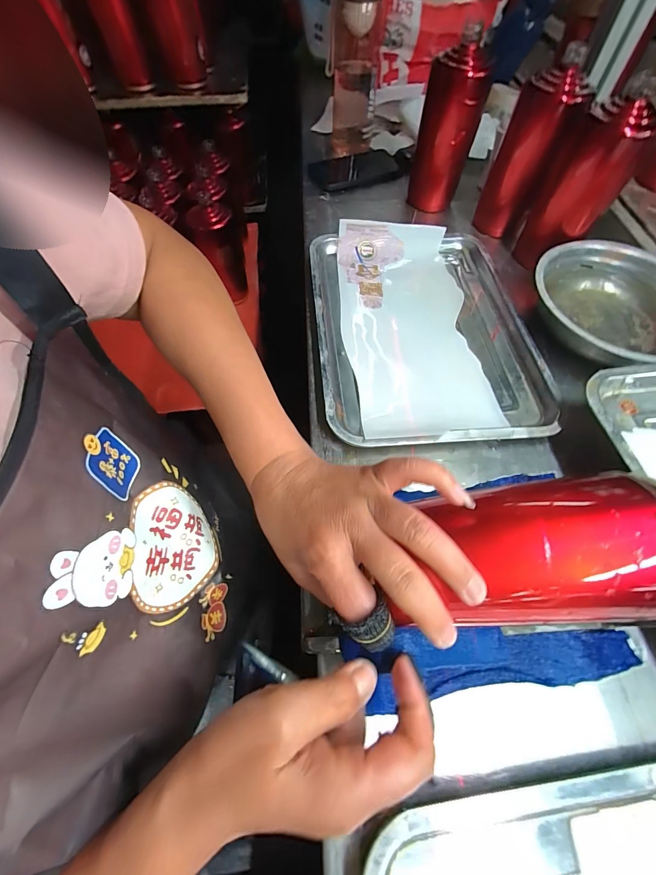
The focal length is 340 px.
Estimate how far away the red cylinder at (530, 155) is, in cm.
46.2
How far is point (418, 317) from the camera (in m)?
0.41
